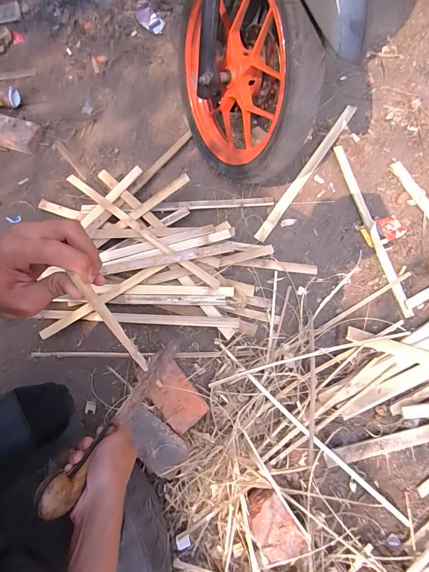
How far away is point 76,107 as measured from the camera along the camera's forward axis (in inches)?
39.77

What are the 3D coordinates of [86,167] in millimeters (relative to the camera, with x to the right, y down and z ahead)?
(-370, -343, 943)

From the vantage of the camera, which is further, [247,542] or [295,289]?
[295,289]

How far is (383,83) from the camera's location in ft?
3.523

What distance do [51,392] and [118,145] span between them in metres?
0.772

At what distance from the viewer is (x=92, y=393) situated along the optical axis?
753 mm

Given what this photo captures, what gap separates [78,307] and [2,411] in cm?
37.5

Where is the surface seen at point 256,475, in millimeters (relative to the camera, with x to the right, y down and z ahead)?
(86, 388, 665)

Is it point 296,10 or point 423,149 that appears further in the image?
point 423,149

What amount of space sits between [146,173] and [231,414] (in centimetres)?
66.3

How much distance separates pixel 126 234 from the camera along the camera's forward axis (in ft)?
2.732

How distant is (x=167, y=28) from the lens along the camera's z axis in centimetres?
111.3

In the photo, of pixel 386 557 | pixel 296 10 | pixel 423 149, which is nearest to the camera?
pixel 296 10

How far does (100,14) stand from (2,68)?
38.0 centimetres

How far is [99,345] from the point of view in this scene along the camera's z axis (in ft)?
2.585

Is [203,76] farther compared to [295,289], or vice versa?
[295,289]

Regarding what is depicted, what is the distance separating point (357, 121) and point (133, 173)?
71.2cm

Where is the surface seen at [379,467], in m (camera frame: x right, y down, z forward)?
(0.360, 0.396, 0.710)

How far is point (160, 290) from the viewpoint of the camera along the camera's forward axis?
80.2cm

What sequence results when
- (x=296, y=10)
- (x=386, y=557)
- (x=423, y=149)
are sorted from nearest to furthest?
(x=296, y=10) < (x=386, y=557) < (x=423, y=149)

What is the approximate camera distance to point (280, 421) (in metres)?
0.716

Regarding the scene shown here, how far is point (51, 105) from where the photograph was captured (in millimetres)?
1024

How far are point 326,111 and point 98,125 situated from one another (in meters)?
0.714
